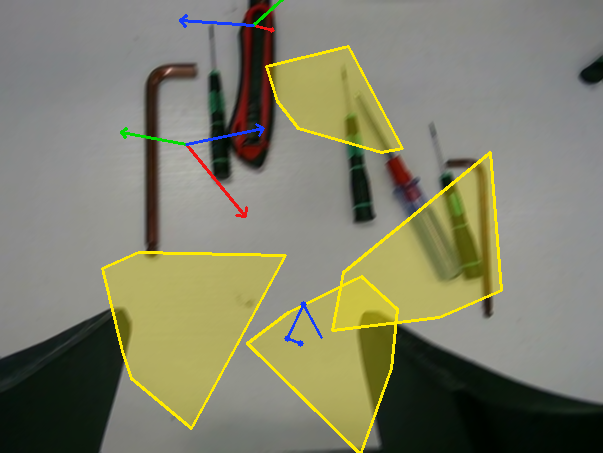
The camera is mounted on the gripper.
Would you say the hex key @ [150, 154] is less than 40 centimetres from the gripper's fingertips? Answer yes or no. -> yes
